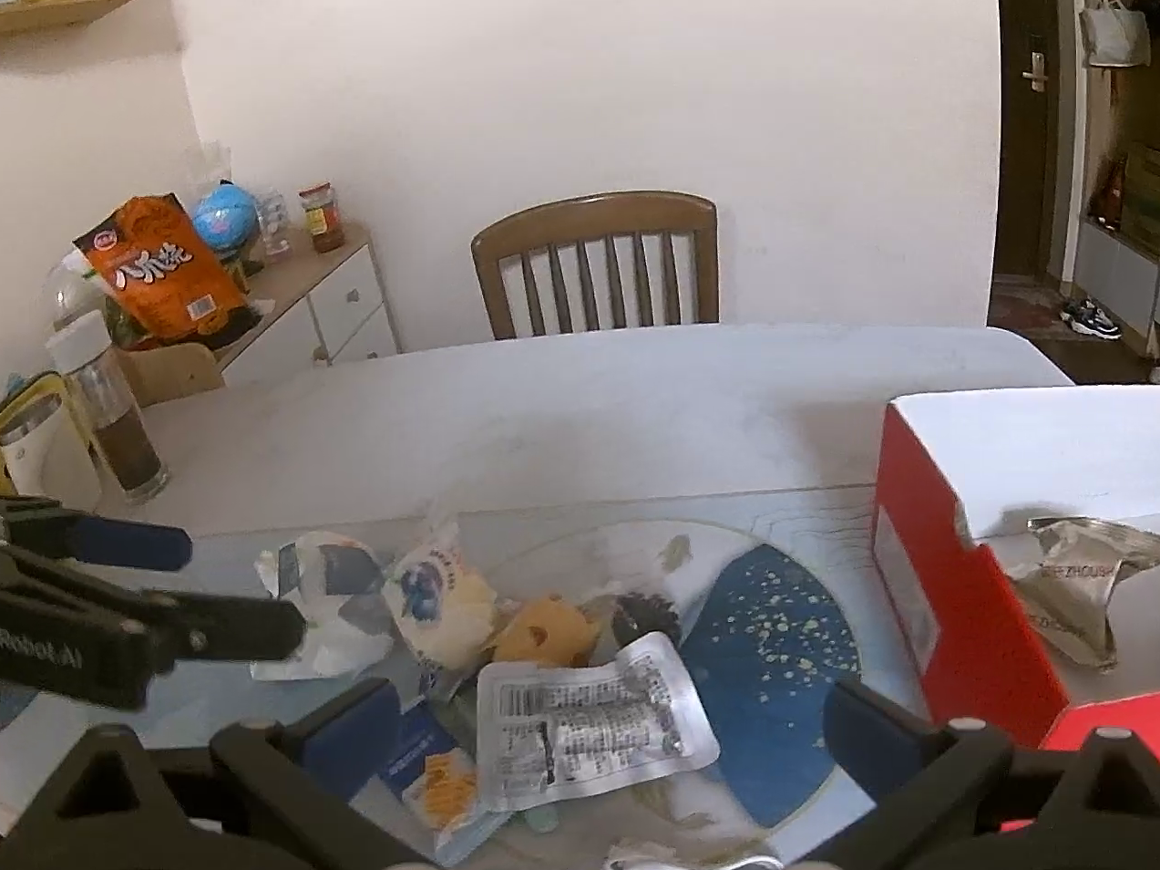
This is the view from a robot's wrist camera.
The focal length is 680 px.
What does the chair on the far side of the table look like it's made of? It looks like it's made of wood.
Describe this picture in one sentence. Dark robot grippers reach over a dining table scattered with small snack packets, with an open box on the right and a chair against a plain wall behind.
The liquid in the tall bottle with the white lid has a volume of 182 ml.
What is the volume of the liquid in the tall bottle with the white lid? 182 ml
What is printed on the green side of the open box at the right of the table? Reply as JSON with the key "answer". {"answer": "The side of the open box is red, not green, and no clear print can be read on it, only a pale panel."}
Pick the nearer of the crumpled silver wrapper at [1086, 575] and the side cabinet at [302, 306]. The crumpled silver wrapper
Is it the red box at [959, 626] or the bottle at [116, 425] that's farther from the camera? The bottle
